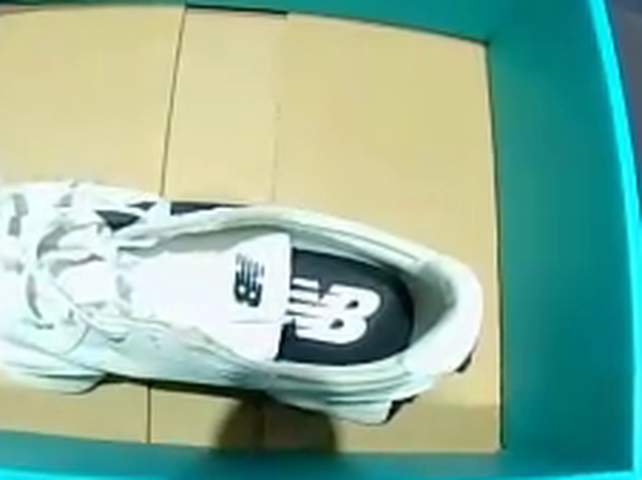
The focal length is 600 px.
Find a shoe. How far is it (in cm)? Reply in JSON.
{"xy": [183, 311], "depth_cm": 24.3}
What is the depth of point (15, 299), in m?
0.24
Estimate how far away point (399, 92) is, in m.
0.37
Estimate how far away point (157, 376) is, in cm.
25.0
